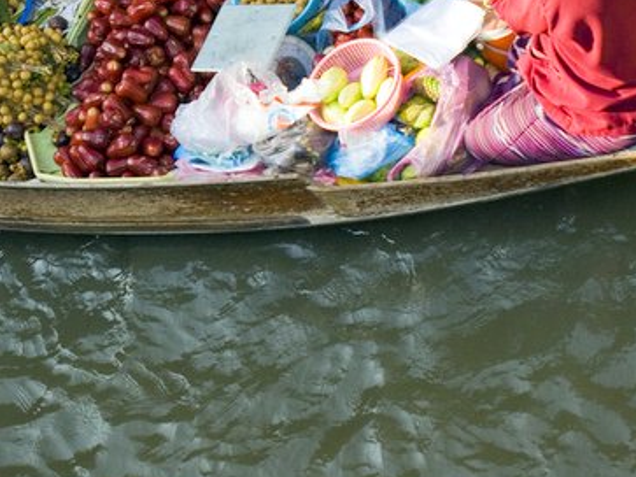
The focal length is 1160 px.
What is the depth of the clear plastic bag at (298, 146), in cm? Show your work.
Edges: (251, 146), (331, 146)
Real size ≈ 29.9 cm
Apparent size = 331 − 251 = 80 px
Depth = focal length × real size ÷ apparent size = 1160 × 29.9 ÷ 80 = 433.6 cm
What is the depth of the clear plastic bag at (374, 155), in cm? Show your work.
Edges: (325, 165), (414, 142)
Real size ≈ 33.7 cm
Apparent size = √((414 − 325)² + (165 − 142)²) = 92 px
Depth = focal length × real size ÷ apparent size = 1160 × 33.7 ÷ 92 = 424.9 cm
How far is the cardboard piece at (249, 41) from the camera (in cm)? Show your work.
Edges: (192, 69), (294, 6)
Real size ≈ 46.1 cm
Apparent size = √((294 − 192)² + (69 − 6)²) = 120 px
Depth = focal length × real size ÷ apparent size = 1160 × 46.1 ÷ 120 = 445.6 cm
